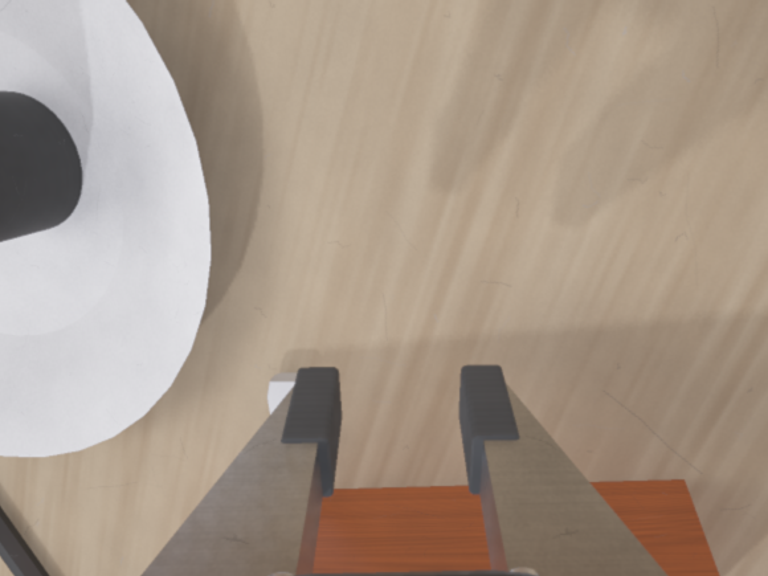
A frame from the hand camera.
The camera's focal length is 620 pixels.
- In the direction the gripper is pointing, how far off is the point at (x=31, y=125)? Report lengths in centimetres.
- 6.5cm.
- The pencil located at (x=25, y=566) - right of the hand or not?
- No.
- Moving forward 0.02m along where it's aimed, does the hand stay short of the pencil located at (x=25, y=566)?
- Yes.
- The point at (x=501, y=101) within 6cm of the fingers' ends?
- No.
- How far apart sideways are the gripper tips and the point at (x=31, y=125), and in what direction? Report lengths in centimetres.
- Left: 11.0cm.
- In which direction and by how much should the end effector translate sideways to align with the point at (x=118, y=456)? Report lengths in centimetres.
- Left: 11.3cm.
